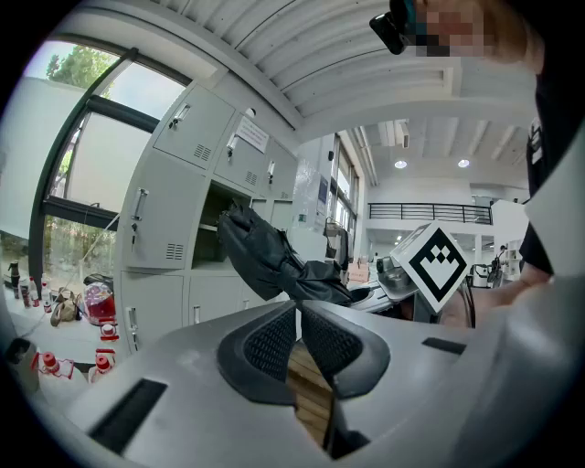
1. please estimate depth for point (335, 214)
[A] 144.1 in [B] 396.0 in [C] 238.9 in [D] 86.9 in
A
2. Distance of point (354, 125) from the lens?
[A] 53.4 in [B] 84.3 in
A
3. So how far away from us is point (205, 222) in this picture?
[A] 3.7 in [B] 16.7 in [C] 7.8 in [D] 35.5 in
D
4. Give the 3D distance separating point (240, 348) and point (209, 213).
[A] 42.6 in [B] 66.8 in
A
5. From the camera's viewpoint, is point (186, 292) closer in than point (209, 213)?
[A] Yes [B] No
A
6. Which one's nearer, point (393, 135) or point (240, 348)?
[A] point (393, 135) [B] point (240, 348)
B
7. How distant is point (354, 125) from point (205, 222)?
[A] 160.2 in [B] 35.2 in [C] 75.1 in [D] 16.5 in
C
